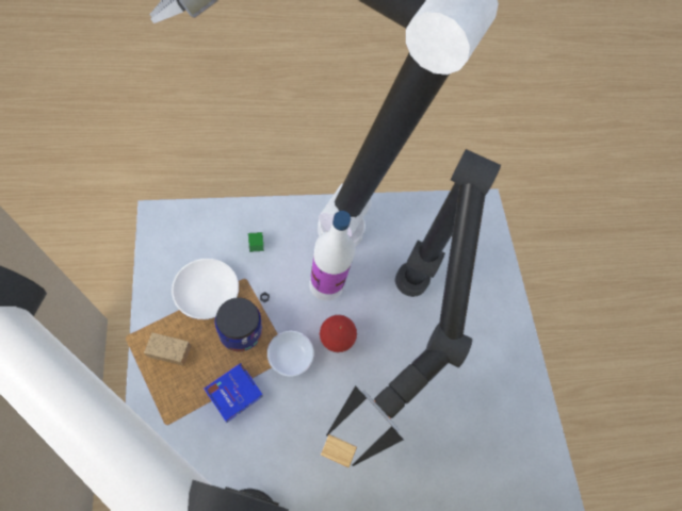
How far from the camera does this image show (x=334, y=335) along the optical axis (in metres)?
1.03

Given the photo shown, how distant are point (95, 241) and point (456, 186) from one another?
1630 millimetres

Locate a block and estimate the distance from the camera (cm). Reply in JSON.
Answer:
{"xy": [256, 242], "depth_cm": 113.4}

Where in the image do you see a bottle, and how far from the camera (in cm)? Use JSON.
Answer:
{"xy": [333, 259], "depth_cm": 95.0}

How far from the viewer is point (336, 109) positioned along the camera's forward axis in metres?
2.43

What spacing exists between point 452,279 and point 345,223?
0.20m

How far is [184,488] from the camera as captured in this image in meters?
0.41

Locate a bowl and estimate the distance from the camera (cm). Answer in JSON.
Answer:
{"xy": [204, 287], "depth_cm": 110.5}

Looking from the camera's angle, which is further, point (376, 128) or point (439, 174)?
point (439, 174)

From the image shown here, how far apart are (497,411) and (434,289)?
28.8 centimetres

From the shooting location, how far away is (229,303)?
39.43 inches

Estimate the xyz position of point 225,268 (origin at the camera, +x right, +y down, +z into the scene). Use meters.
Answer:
(-0.246, 0.028, 1.108)

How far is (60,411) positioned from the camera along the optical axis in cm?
43.9

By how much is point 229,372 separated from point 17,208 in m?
1.53

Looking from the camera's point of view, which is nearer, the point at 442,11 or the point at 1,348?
the point at 1,348

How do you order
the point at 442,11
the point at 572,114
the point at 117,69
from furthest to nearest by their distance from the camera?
the point at 572,114 > the point at 117,69 > the point at 442,11

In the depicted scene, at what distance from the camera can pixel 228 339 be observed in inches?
38.97

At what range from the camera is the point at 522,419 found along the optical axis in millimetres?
1067

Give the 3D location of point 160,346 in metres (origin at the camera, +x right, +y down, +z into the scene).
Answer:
(-0.351, 0.177, 1.012)

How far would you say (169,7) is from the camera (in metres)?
0.90
